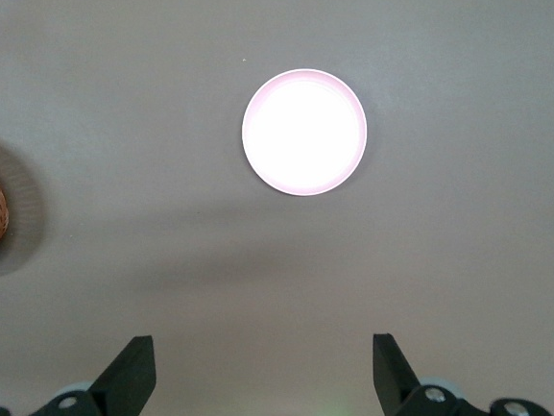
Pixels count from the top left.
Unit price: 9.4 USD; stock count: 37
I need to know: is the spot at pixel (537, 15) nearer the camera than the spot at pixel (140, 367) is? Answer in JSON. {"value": false}
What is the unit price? The unit price is 9.4 USD.
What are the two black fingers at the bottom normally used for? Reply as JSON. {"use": "gripping objects"}
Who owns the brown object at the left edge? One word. Unknown
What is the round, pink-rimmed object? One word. Plate
